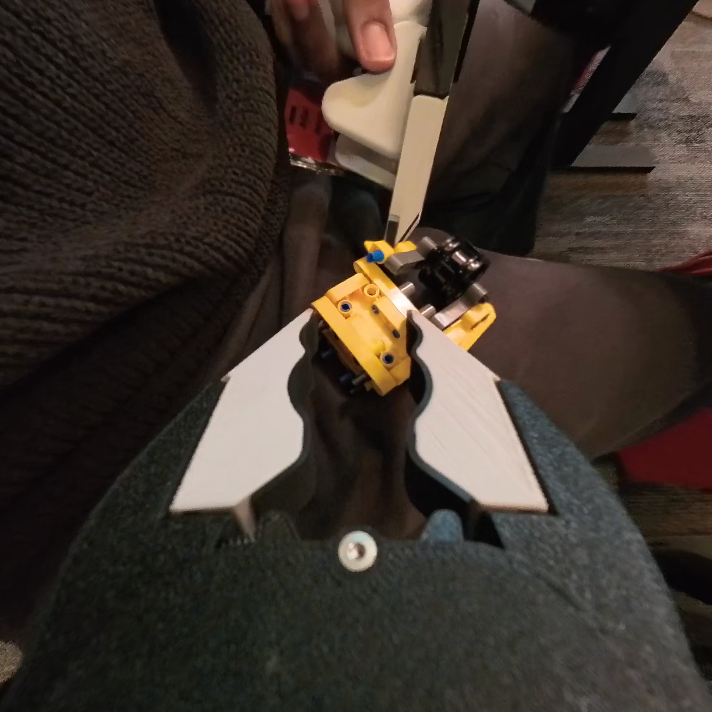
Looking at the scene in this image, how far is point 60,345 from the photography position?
0.10 metres

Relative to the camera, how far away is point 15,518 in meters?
0.11

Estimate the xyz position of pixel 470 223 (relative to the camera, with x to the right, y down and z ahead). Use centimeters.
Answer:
(6.5, -7.5, 18.0)

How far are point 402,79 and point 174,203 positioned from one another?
0.12 meters

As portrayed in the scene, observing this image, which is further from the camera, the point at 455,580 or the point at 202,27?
the point at 202,27

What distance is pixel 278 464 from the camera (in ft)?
0.23

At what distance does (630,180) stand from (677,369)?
1.07 meters

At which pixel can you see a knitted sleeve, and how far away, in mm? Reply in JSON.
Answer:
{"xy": [104, 147], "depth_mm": 108}

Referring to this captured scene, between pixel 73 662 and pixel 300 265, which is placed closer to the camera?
pixel 73 662

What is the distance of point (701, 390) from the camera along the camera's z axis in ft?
0.73

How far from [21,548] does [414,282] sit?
182 mm

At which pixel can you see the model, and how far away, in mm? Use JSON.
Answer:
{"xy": [382, 327], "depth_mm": 154}

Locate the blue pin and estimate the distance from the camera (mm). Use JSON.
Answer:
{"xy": [375, 257], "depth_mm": 157}

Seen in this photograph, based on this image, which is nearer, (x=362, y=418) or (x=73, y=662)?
(x=73, y=662)

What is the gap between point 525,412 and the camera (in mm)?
83

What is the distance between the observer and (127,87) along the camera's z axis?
11.3cm

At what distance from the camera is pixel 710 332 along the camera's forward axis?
8.73 inches

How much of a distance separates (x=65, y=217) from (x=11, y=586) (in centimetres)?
13.1

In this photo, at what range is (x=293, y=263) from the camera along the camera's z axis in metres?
0.17

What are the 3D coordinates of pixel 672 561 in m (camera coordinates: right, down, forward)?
(0.611, 0.394, 0.620)
